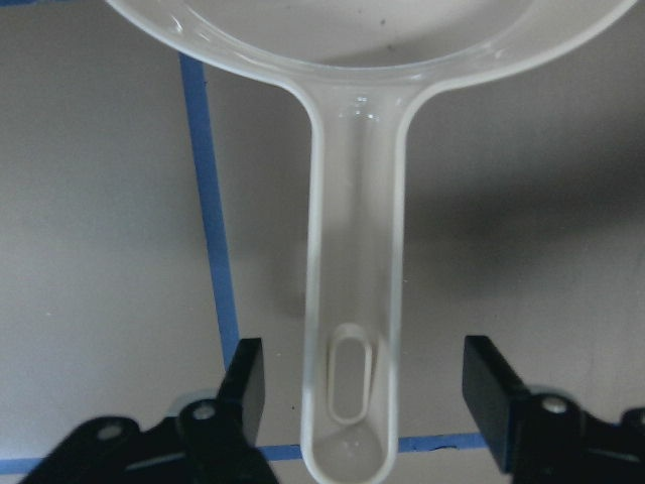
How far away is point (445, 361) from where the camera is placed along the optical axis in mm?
247

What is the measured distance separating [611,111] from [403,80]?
0.340 feet

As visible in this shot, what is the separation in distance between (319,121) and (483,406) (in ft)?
0.372

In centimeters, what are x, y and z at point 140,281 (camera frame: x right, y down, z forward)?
(-9.5, 2.1, 23.5)

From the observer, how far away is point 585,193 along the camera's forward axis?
0.226 m

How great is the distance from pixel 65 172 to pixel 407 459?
23.1 cm

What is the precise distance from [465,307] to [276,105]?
0.136m

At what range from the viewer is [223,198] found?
22.5cm

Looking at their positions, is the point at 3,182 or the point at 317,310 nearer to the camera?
the point at 317,310

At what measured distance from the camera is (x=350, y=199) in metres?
0.191

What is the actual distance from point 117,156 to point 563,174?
21.0 cm

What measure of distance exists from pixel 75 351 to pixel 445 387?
19.5 centimetres

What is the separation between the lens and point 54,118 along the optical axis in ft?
0.705

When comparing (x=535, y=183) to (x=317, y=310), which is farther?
(x=535, y=183)

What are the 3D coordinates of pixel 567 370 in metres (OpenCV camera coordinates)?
(0.126, 0.069, 0.249)

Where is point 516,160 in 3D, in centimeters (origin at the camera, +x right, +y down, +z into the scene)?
(8.7, -3.8, 22.2)

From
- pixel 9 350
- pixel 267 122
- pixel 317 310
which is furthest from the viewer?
pixel 9 350

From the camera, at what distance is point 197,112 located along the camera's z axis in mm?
215

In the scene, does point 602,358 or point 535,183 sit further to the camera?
point 602,358

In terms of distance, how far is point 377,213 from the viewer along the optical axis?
19.1 cm

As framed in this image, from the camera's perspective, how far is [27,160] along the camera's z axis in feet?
0.720

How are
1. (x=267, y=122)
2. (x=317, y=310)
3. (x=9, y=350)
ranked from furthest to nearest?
(x=9, y=350), (x=267, y=122), (x=317, y=310)

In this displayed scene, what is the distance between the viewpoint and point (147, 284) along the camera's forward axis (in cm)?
23.5
